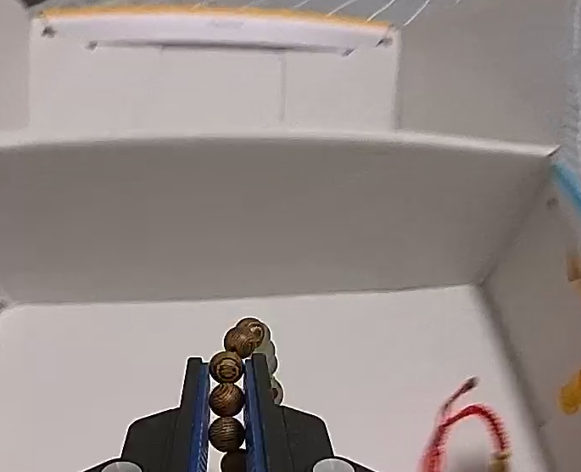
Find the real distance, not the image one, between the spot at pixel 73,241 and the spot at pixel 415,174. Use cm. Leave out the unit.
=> 18.2
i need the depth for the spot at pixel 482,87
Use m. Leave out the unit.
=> 0.352
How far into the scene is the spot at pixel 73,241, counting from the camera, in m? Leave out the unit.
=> 0.255
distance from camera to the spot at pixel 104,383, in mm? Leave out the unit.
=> 261
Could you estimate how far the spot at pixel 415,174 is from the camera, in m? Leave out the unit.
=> 0.269
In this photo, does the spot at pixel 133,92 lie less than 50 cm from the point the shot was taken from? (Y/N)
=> Y
